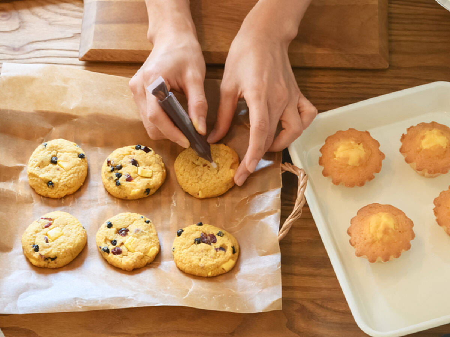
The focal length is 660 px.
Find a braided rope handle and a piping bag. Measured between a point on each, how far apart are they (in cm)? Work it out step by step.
Braided rope handle: at (297, 200), depth ≈ 70.9 cm
Piping bag: at (180, 119), depth ≈ 68.9 cm
Offset across the image ≈ 15.2 cm
Depth offset = 70.9 - 68.9 = 2.0 cm
Distance = sqrt(offset across the image^2 + depth offset^2) = sqrt(15.2^2 + 2.0^2) = 15.3 cm
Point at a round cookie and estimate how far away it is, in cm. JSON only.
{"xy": [205, 250], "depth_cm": 71.6}
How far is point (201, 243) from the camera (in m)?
0.72
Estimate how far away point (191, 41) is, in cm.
74.8
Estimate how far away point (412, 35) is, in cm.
85.5
